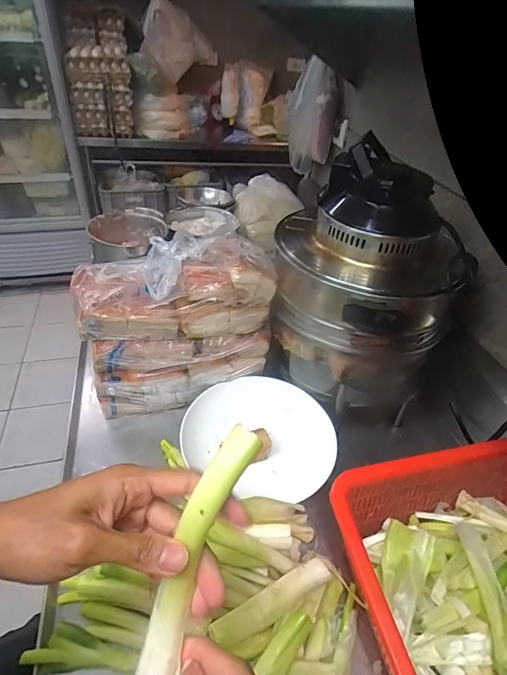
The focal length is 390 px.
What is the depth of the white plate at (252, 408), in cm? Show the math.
Endpoints: (179, 441), (337, 441)
Actual size ≈ 27.1 cm
Size in the image = 337 − 179 = 158 px
Depth = focal length × actual size / size in the image = 390 × 27.1 / 158 = 66.9 cm
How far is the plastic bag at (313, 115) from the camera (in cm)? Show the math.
Endpoints: (320, 59), (302, 175)
Actual size ≈ 34.4 cm
Size in the image = √((320 − 302)² + (175 − 59)²) = 117 px
Depth = focal length × actual size / size in the image = 390 × 34.4 / 117 = 114.7 cm
